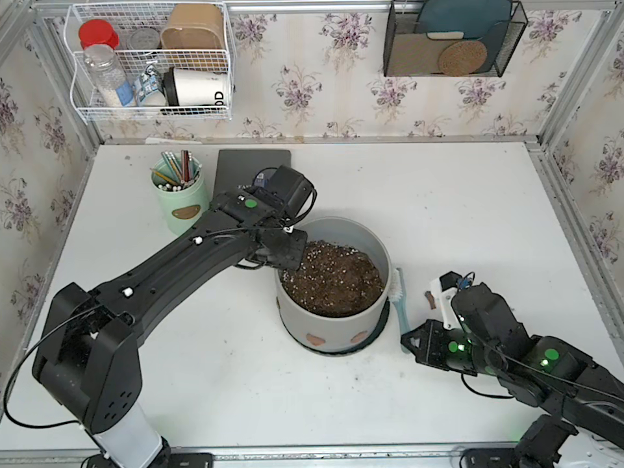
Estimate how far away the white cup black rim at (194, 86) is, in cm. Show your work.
Real span ≈ 12.5 cm
Opposite edges: (162, 86), (226, 86)
Span in the image = 226 - 162 = 64 px
Focal length ≈ 470 px
Depth = focal length * real span / span in the image = 470 * 12.5 / 64 = 91.8 cm
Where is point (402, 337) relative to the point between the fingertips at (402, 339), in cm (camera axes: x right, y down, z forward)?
0.0, -0.5, -0.6
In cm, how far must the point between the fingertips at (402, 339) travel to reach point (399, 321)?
3.4
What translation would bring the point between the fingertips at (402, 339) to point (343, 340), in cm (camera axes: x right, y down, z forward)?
-9.9, 0.6, 1.2
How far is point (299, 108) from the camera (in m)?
1.201
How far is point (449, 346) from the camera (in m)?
0.690
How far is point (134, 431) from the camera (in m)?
0.573
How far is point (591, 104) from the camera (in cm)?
111.3
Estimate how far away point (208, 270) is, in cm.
53.9
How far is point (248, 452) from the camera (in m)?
0.778
